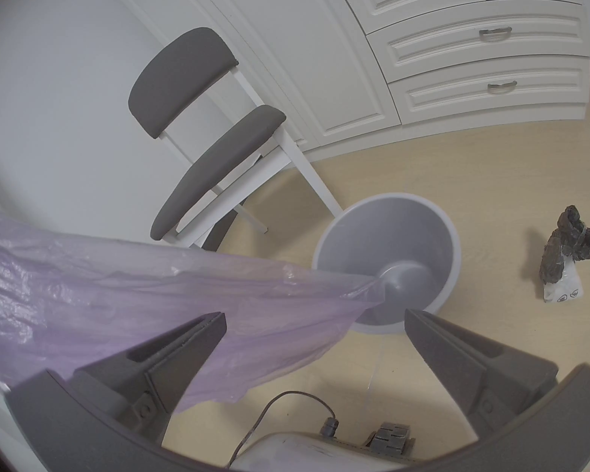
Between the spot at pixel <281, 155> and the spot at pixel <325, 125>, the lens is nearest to the spot at pixel <281, 155>.
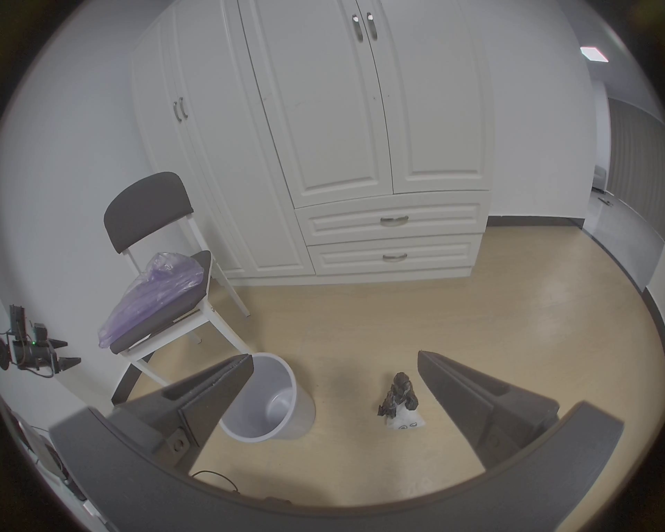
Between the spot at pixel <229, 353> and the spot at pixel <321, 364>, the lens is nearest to the spot at pixel <321, 364>.
